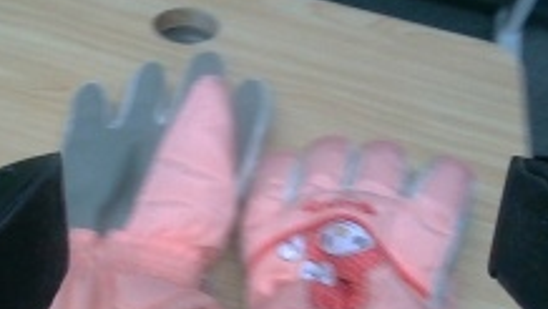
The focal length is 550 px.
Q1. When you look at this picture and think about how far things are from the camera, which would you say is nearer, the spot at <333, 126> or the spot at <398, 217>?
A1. spot at <398, 217>

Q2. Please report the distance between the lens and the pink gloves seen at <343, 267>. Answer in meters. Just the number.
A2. 0.222

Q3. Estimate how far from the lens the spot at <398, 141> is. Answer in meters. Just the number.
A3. 0.354

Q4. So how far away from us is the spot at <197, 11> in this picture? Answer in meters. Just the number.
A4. 0.430

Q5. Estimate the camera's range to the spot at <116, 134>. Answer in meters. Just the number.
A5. 0.282

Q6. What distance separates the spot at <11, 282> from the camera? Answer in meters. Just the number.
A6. 0.070

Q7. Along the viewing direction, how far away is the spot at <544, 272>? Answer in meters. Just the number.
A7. 0.086

